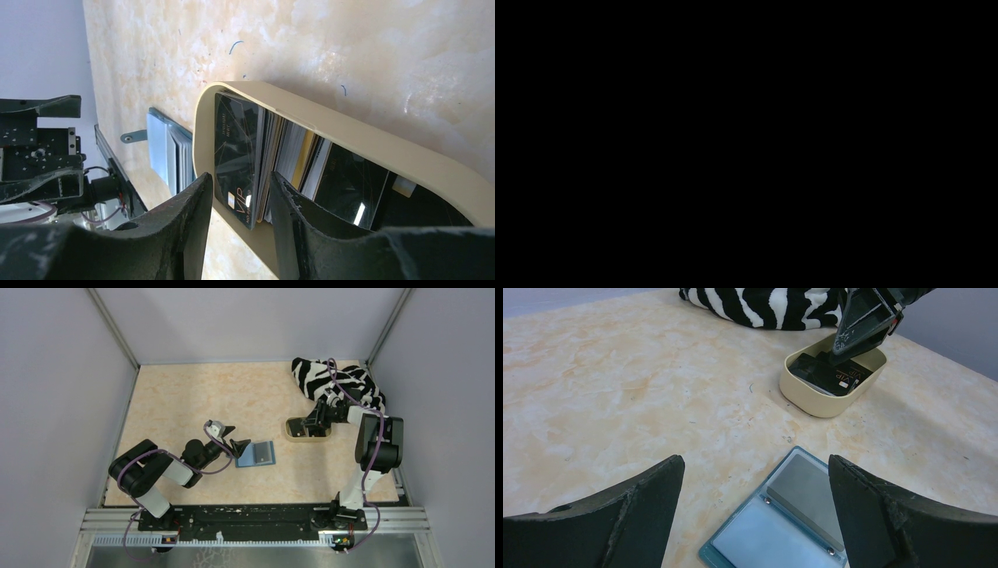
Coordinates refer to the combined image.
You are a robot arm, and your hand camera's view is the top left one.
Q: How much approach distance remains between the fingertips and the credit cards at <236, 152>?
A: around 2.2 centimeters
